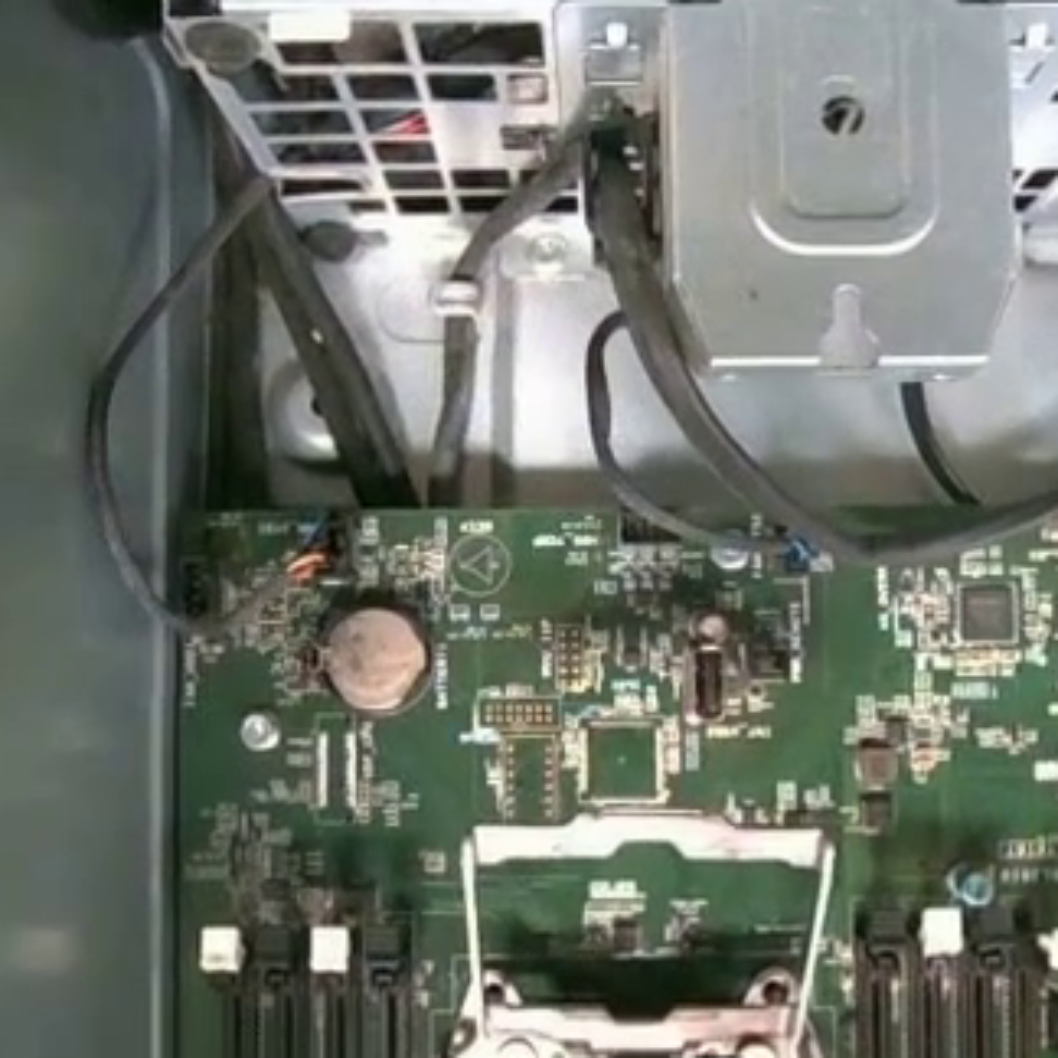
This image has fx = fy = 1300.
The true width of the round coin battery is 2.1 cm.
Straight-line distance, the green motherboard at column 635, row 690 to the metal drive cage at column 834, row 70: 12.4 cm.
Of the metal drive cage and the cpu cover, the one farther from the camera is the cpu cover.
